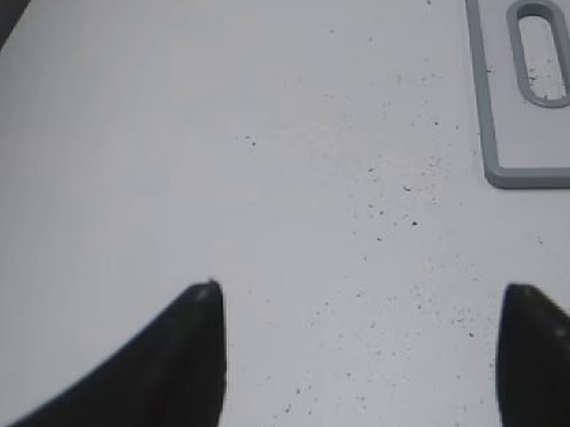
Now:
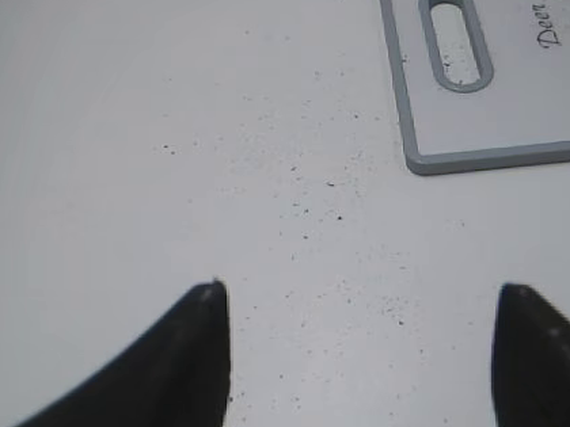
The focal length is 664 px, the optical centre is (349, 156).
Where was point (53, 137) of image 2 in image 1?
[142, 120]
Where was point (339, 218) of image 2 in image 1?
[414, 224]
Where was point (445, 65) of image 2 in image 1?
[531, 79]
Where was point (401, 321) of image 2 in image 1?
[470, 333]
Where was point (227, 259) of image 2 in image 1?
[301, 253]
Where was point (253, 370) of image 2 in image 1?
[320, 365]
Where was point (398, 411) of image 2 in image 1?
[463, 423]
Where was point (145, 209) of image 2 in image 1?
[225, 197]
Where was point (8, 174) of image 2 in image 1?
[98, 151]
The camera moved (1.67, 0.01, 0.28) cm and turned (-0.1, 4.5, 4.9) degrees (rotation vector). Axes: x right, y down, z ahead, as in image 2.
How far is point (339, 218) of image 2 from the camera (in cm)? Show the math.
In image 1: (414, 224)
Lens distortion: small
With the camera's turn undone = (414, 224) rotated by (0.1, -4.5, -4.9) degrees = (367, 219)
Parallax in x = 367 - 339 = 28 px
Pixels from centre = 367 - 349 = 18 px
Depth = (focal length · move right - pixels from centre · move ahead) / parallax = (664 · 1.67 - 18 · 0.28) / 28 = (1108.88 - 5.04) / 28 = 1103.84 / 28 = 39.4 cm
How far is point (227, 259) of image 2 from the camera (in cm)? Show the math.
In image 1: (301, 253)
Lens distortion: small
With the camera's turn undone = (301, 253) rotated by (0.1, -4.5, -4.9) degrees = (257, 259)
Parallax in x = 257 - 227 = 30 px
Pixels from centre = 257 - 349 = -92 px
Depth = (focal length · move right - pixels from centre · move ahead) / parallax = (664 · 1.67 - (-92) · 0.28) / 30 = (1108.88 - (-25.76)) / 30 = 1134.64 / 30 = 37.8 cm
